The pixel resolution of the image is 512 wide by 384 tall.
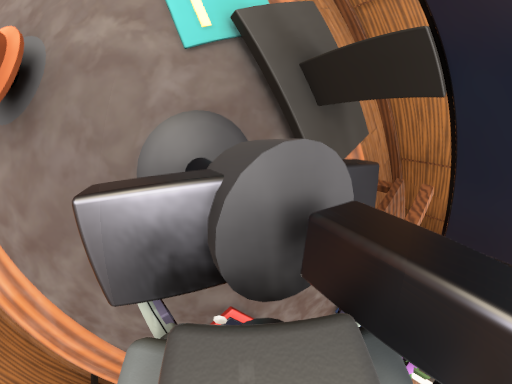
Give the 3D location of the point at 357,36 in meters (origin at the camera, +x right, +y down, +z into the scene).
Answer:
(0.902, -1.381, 1.226)

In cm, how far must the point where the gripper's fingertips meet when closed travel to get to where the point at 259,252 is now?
8.8

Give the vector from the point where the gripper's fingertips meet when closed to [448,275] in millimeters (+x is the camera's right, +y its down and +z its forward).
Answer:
(30, -9, -122)

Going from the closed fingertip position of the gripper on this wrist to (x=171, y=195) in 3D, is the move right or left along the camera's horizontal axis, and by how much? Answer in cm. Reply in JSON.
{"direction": "left", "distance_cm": 1.6}

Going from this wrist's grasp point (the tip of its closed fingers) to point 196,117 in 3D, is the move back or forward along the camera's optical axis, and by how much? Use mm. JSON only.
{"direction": "forward", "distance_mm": 18}

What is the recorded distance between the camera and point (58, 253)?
0.117 metres

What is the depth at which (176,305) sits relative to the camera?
0.188 m

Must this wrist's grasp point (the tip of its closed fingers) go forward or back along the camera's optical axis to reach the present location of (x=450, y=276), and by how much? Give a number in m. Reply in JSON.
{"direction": "back", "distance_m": 0.122}

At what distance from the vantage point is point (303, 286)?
2.52 inches

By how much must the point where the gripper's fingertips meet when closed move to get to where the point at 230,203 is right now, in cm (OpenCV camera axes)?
(-0.2, -1.8, -9.5)

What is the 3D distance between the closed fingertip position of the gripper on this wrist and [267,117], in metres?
0.113

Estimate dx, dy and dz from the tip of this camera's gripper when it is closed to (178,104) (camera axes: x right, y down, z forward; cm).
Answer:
(-6.3, -9.6, 1.3)

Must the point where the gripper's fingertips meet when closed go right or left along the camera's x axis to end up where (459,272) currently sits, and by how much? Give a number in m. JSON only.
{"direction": "right", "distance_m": 0.033}

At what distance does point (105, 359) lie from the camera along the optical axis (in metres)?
0.155

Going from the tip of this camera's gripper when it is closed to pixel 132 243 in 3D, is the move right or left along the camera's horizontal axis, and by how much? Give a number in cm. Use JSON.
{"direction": "left", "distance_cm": 2.6}

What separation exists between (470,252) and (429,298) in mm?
15

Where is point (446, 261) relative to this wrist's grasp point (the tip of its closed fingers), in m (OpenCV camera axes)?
(0.033, -0.010, -0.119)

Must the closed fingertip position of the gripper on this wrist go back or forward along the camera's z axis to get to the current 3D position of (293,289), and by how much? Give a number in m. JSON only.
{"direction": "back", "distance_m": 0.077}
